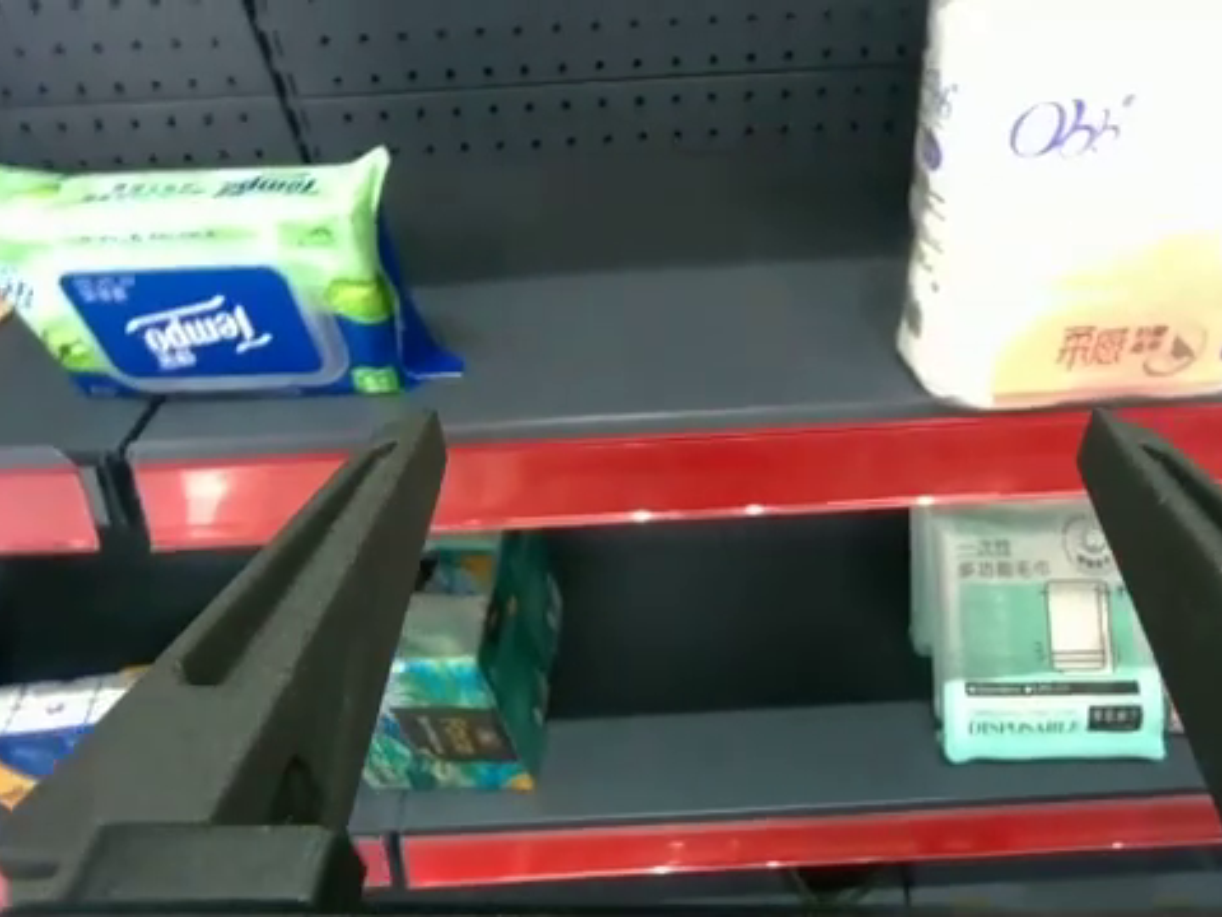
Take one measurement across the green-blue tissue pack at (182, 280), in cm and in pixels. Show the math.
Physical size ≈ 9.6 cm
Opposite edges: (182, 393), (183, 172)
Apparent size = √((183 - 182)² + (393 - 172)²) = 221 px
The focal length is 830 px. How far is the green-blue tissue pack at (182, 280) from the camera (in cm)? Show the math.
Distance = focal length · physical size / apparent size = 830 · 9.6 / 221 = 36.1 cm
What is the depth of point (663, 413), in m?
0.36
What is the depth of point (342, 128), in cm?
54.3
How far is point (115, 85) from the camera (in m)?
0.52
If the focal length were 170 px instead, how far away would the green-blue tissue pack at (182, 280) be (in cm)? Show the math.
Distance = focal length · physical size / apparent size = 170 · 9.6 / 221 = 7.4 cm
